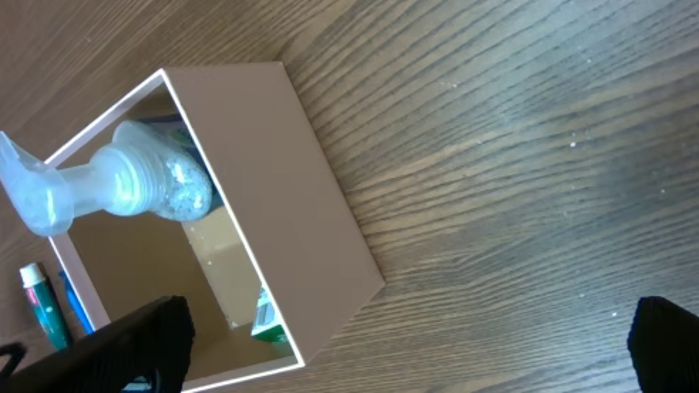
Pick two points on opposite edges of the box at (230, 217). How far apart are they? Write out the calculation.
Actual size ~ 21.5 cm
Edge pixels: (75, 291), (330, 171)
Size in the image = sqrt((330 - 75)**2 + (291 - 171)**2) = 282 px
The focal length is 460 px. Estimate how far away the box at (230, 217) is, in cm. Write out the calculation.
Distance = focal length * actual size / size in the image = 460 * 21.5 / 282 = 35.1 cm
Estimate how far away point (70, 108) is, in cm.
47.2
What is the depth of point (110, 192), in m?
0.249
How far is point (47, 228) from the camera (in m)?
0.224
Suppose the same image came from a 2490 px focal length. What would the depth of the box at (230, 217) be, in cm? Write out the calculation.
Distance = focal length * actual size / size in the image = 2490 * 21.5 / 282 = 189.8 cm
